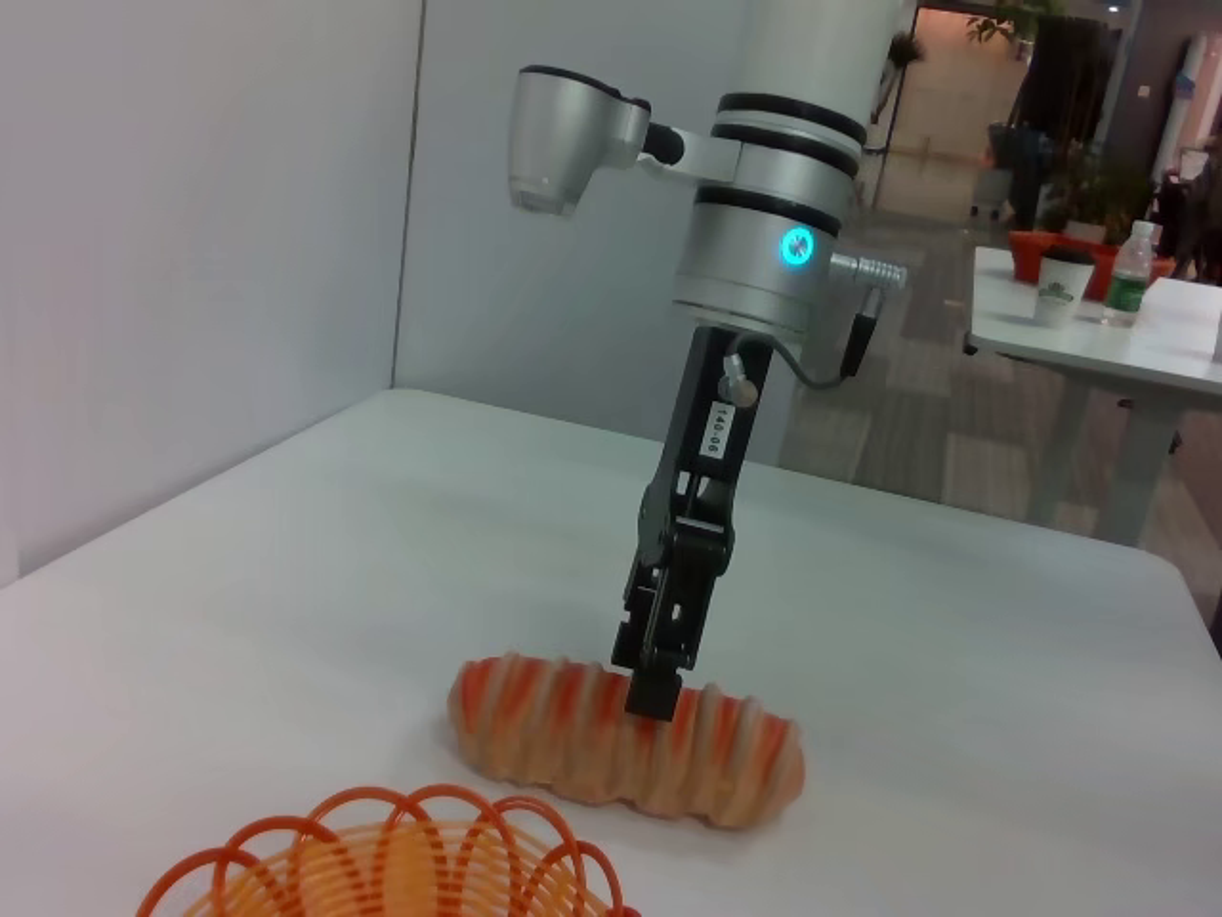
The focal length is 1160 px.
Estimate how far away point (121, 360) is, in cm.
58.4
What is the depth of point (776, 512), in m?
0.75
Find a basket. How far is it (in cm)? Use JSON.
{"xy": [405, 864], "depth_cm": 35.5}
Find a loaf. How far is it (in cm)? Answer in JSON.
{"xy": [537, 721], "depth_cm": 43.7}
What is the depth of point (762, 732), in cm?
43.7
